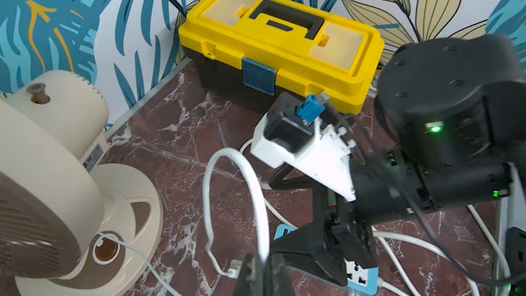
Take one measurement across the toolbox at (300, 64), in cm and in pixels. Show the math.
Real span ≈ 35.5 cm
Opposite edges: (180, 26), (369, 86)
Span in the image = √((369 - 180)² + (86 - 26)²) = 198 px
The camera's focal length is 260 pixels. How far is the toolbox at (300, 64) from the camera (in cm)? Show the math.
Depth = focal length × real span / span in the image = 260 × 35.5 / 198 = 46.6 cm
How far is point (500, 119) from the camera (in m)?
0.145
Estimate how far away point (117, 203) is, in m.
0.439
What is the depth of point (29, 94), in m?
0.292
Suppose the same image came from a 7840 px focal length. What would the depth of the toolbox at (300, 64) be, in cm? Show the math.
Depth = focal length × real span / span in the image = 7840 × 35.5 / 198 = 1405.7 cm
